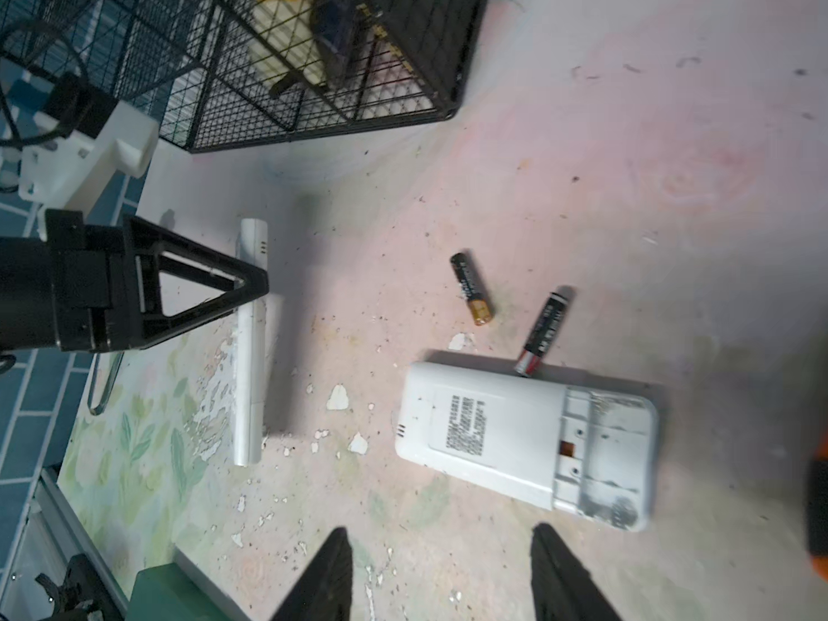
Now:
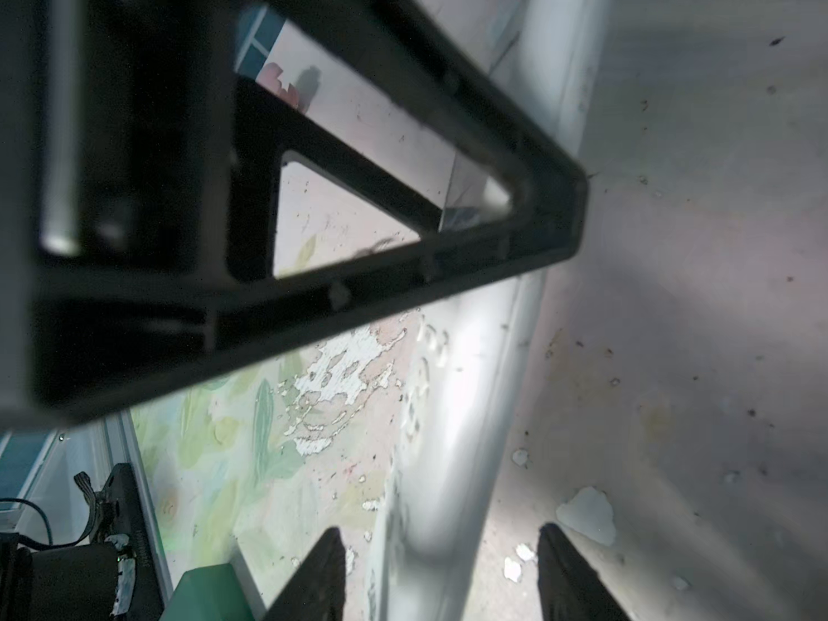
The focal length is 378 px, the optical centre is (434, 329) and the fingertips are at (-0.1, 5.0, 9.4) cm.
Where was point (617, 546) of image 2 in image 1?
[349, 405]
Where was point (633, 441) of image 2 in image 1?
[347, 353]
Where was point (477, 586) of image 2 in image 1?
[301, 466]
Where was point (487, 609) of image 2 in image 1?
[306, 475]
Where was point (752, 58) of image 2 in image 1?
[359, 162]
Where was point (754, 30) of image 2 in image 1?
[356, 149]
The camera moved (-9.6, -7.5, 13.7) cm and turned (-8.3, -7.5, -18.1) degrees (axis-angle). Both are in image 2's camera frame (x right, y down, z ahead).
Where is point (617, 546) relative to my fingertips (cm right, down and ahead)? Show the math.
Same point in image 1: (349, 405)
Lens distortion: small
Corrected for the turn = (349, 405) rotated by (8.3, 7.5, 18.1) degrees = (390, 328)
Disparity in x = 390 - 617 = -227 px
Pixels from centre = 390 - 434 = -44 px
Depth = (focal length * move right - pixels from centre * move ahead) / disparity = (378 * (-9.6) - (-44) * 13.7) / (-227) = (-3628.8 - (-602.8)) / (-227) = -3026 / (-227) = 13.3 cm
Right of the camera: about 6.4 cm
Down from the camera: about 7.1 cm
From the fingertips = (right, down, depth) - fingertips = (6.4, 7.1, 13.3) - (-0.1, 5.0, 9.4) = (6.5, 2.1, 3.9) cm
Is that point where the fingertips would close? no
